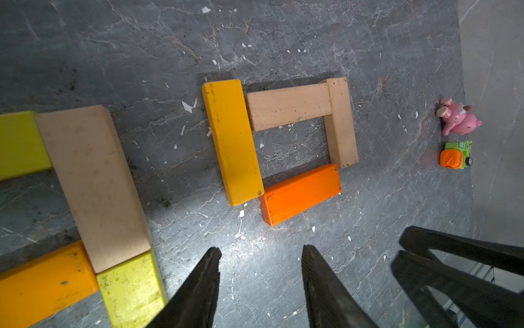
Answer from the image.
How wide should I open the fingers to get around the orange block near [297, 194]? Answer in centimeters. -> 3.2 cm
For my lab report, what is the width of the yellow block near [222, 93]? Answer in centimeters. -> 3.0 cm
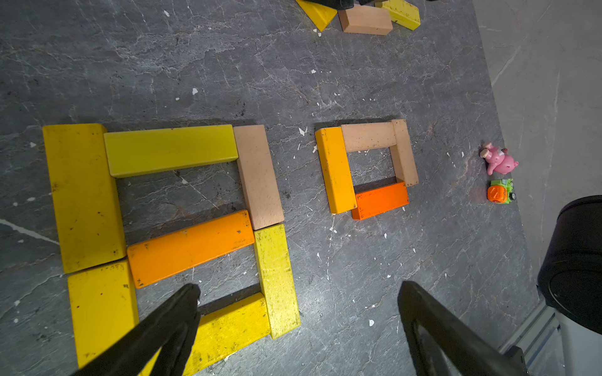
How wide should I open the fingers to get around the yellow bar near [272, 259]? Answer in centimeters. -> 3.0 cm
